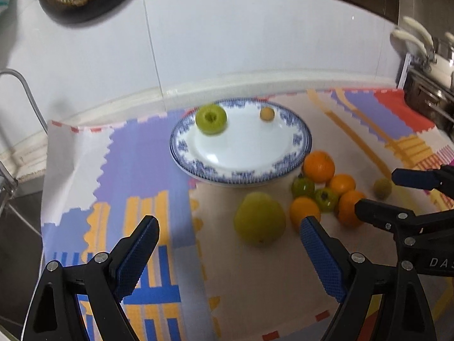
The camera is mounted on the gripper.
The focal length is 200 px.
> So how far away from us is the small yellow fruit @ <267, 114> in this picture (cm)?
32.4
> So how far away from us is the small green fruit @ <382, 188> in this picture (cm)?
19.5
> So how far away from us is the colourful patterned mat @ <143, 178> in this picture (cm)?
25.7
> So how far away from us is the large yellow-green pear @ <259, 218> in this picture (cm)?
16.1
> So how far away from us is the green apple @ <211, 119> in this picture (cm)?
29.4
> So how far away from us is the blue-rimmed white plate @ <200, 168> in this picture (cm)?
24.9
